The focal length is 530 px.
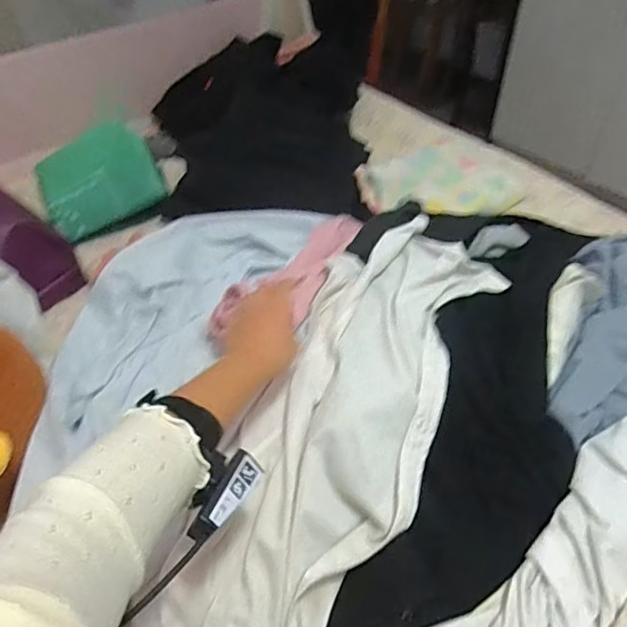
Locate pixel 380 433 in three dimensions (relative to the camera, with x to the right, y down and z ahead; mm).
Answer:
(63, 112, 496)

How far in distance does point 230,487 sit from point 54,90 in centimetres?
101.0

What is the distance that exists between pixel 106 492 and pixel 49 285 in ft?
1.94

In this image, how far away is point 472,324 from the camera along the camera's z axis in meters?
0.57

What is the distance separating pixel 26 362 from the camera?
63.5 centimetres

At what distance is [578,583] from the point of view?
46.3 cm

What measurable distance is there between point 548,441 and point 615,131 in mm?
1521

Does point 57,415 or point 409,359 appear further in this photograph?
point 57,415

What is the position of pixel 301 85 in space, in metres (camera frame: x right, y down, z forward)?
(-0.025, -0.490, 1.144)

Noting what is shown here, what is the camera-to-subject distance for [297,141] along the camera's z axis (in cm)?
106.8

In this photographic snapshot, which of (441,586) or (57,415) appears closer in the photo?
(441,586)

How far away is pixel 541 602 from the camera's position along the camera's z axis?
45.4cm

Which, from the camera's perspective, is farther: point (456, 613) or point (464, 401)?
point (464, 401)

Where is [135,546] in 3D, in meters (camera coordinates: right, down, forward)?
(-0.106, 0.138, 0.317)

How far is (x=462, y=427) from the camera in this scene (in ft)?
1.72

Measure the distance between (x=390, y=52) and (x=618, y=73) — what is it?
3.394 ft

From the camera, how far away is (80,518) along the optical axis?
0.964ft

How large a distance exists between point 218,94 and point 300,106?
18.7cm

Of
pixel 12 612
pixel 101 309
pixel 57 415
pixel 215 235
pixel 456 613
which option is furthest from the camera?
pixel 215 235

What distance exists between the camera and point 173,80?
120.1cm

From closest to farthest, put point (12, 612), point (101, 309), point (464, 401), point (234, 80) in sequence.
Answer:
point (12, 612), point (464, 401), point (101, 309), point (234, 80)

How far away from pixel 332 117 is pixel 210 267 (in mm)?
484

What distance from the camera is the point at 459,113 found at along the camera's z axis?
7.481 ft
